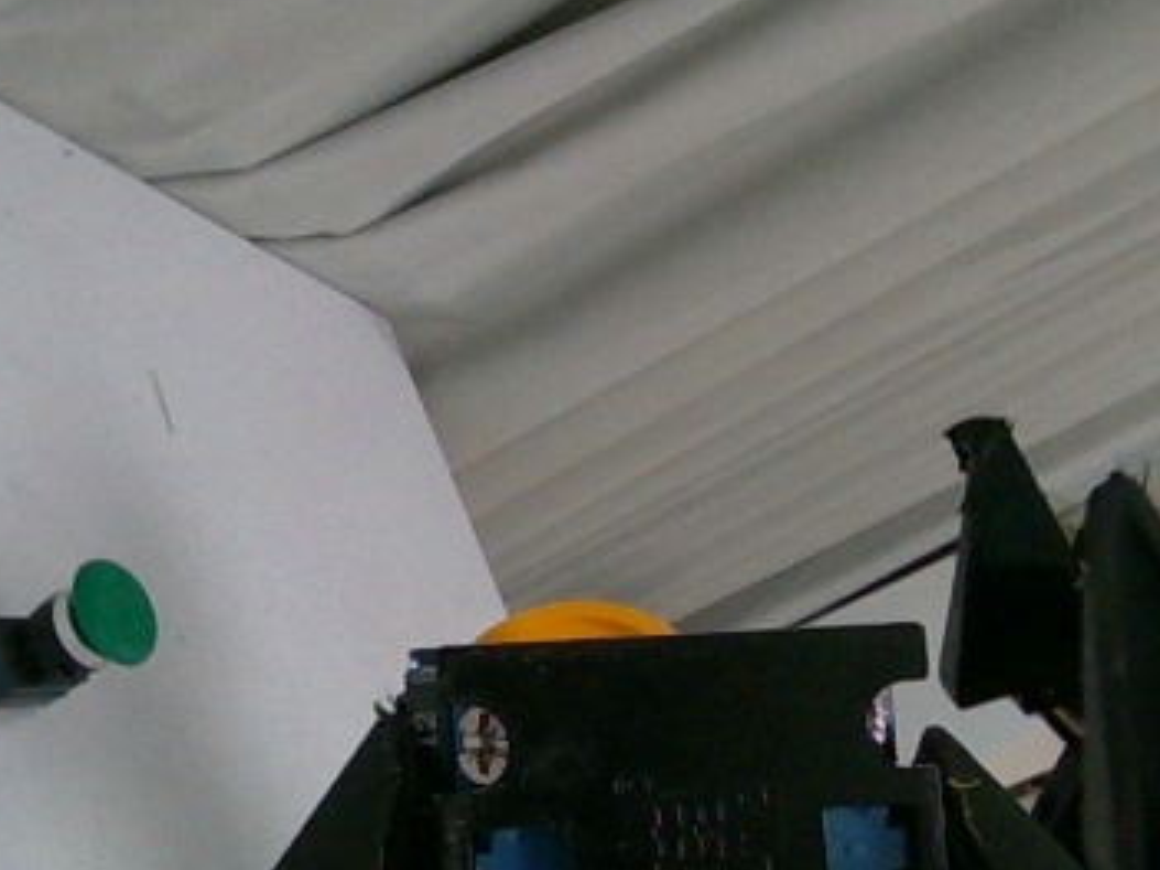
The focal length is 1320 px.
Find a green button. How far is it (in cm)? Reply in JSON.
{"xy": [114, 613], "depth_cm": 44.0}
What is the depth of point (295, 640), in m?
0.690
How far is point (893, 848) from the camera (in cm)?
8.8
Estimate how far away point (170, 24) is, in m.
0.638
